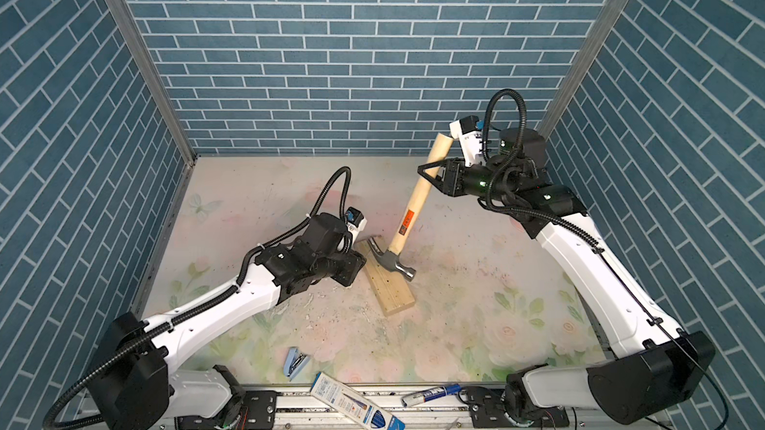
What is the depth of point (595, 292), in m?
0.462
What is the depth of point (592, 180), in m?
0.969
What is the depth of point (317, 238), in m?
0.602
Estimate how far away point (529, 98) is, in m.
1.105
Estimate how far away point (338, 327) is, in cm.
86.7
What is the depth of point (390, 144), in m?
1.248
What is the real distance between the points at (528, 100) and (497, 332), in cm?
69.7
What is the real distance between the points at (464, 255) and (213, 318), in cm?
72.6
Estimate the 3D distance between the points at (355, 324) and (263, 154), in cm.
68.6
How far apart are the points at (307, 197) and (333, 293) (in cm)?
32.2
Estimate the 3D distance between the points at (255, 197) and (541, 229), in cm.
83.0
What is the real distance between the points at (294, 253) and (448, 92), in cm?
72.1
